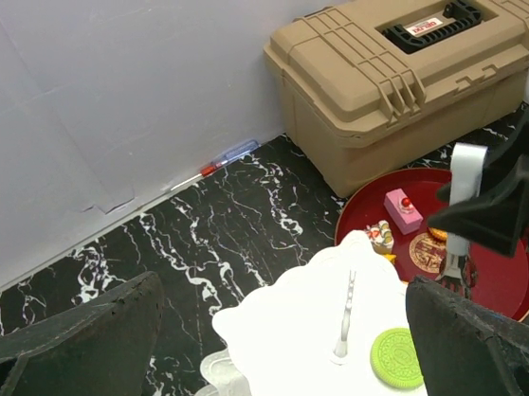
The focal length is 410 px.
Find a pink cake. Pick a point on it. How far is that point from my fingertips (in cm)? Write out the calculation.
Where the fingertips would meet: pixel (282, 280), depth ≈ 14.9 cm
Pink cake: pixel (404, 213), depth ≈ 63.0 cm
Ahead = object depth - fingertip depth = 63.0 - 14.9 = 48.1 cm
Right of the fingertips ≈ 17.9 cm
Down from the fingertips ≈ -4.5 cm
Distance = √(ahead² + right² + down²) = √(48.1² + 17.9² + (-4.5)²) = 51.5 cm
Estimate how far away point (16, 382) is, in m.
0.070
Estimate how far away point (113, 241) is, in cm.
67.7
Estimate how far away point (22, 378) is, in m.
0.072
